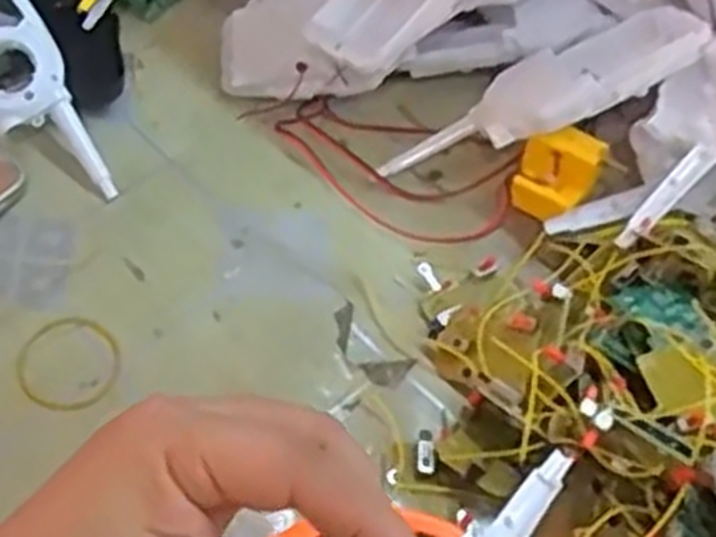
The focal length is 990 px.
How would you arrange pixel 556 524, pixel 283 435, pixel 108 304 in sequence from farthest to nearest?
pixel 108 304 → pixel 556 524 → pixel 283 435

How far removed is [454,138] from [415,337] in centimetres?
11.4

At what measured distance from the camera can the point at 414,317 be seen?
47.9 centimetres

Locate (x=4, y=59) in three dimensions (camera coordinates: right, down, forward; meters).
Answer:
(-0.209, -0.124, 0.556)

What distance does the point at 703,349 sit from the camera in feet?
1.32

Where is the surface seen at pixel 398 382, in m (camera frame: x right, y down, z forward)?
(0.016, 0.051, 0.462)

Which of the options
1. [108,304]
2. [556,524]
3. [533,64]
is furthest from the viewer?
[533,64]

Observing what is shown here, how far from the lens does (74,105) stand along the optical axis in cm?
53.1

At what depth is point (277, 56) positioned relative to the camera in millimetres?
544

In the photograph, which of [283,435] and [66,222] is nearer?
[283,435]

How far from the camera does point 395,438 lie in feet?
1.46

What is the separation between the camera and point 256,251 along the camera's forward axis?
0.50 metres

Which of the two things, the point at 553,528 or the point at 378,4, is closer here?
the point at 553,528

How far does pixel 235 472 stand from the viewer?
239 millimetres

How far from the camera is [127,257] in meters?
0.49

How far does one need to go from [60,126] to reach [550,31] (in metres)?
0.26

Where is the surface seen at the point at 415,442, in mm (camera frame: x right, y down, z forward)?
(22, 73, 434)

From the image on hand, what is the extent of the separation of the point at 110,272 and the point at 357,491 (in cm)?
27.9

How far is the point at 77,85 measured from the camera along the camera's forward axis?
1.750 feet

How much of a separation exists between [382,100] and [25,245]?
0.21 metres

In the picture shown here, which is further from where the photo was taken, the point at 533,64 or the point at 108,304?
the point at 533,64

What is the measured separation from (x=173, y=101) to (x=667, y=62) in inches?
10.16

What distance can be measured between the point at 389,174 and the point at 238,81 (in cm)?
10.2
